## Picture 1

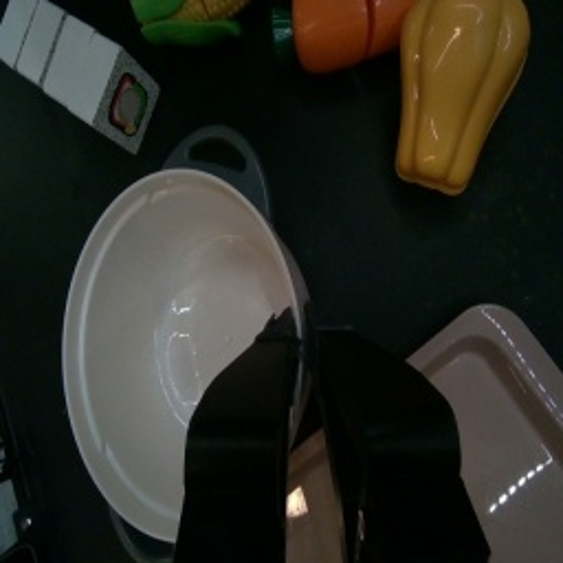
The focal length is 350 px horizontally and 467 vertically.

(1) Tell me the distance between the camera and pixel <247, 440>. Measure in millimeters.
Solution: 72 millimetres
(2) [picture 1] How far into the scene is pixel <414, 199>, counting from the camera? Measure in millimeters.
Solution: 188 millimetres
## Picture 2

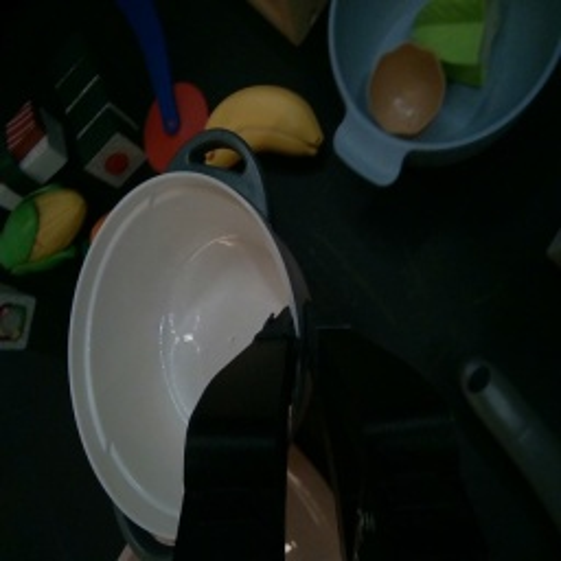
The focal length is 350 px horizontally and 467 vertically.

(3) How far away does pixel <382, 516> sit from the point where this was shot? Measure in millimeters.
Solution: 67 millimetres
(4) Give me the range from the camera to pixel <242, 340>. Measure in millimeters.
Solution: 174 millimetres
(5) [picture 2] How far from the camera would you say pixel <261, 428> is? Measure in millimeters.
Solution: 73 millimetres
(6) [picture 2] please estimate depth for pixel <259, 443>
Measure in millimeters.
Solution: 71 millimetres
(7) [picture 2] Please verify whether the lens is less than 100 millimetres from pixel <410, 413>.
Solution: Yes
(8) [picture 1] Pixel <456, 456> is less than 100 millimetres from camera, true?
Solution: Yes
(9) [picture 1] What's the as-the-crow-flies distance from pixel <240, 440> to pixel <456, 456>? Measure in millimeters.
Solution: 45 millimetres
